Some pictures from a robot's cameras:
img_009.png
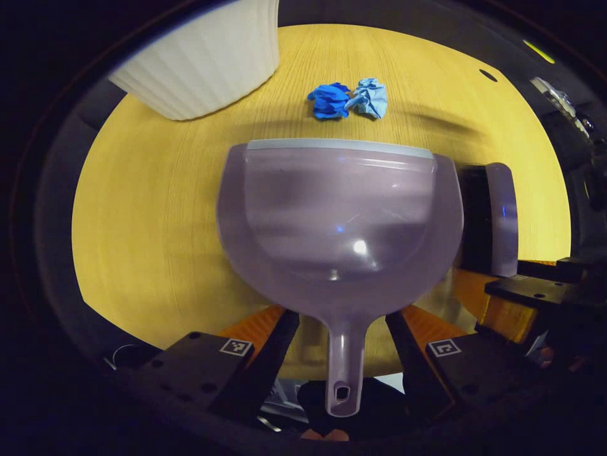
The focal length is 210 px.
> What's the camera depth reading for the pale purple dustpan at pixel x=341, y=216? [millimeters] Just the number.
154
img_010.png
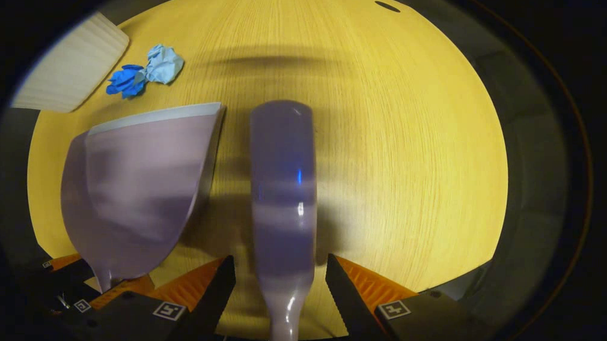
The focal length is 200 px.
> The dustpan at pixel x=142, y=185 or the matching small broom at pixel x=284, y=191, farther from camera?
dustpan
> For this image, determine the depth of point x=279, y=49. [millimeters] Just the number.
151
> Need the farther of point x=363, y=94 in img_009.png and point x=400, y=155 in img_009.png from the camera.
point x=363, y=94 in img_009.png
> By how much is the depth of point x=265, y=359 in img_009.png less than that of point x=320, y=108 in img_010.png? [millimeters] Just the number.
70
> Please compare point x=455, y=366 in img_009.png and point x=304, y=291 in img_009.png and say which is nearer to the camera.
point x=455, y=366 in img_009.png
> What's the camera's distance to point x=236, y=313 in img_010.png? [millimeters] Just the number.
130
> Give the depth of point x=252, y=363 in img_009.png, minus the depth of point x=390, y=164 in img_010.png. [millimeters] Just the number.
-83
